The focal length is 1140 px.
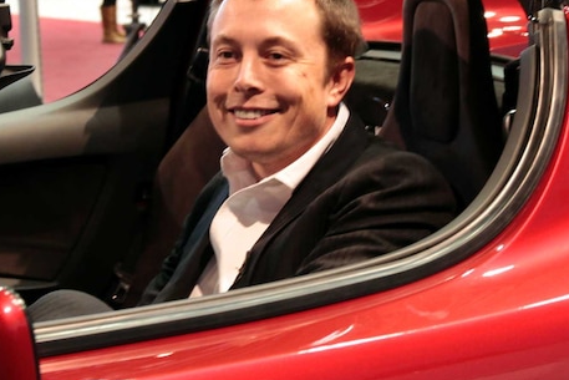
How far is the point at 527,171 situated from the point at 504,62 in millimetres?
816

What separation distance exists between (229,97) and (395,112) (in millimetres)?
311

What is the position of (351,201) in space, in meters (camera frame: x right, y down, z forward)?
(0.09, 0.01, 1.53)

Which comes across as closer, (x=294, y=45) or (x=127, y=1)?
(x=294, y=45)

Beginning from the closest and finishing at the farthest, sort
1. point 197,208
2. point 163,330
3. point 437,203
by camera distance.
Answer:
point 163,330 → point 437,203 → point 197,208

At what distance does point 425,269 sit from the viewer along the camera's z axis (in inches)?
48.8

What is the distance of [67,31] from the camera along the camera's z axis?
33.4 ft

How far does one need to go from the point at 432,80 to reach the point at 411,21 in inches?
4.5

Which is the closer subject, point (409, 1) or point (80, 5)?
point (409, 1)

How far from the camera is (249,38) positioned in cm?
167

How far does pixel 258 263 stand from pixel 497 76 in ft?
2.35

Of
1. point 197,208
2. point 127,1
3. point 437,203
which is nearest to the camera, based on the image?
point 437,203

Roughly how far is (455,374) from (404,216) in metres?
0.38

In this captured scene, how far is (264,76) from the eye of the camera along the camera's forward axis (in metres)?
1.65

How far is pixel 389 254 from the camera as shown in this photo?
1.27 m

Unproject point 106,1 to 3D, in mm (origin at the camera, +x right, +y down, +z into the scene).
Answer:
(-1451, -1533, 9312)

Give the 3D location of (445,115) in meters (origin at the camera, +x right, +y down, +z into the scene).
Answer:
(0.24, -0.11, 1.70)

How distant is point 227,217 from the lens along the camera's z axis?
1.70m

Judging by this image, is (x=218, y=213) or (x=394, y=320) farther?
(x=218, y=213)

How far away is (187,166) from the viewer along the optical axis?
235 centimetres

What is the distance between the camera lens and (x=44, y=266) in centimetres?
247

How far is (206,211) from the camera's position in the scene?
6.48ft

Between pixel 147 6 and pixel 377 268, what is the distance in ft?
34.6
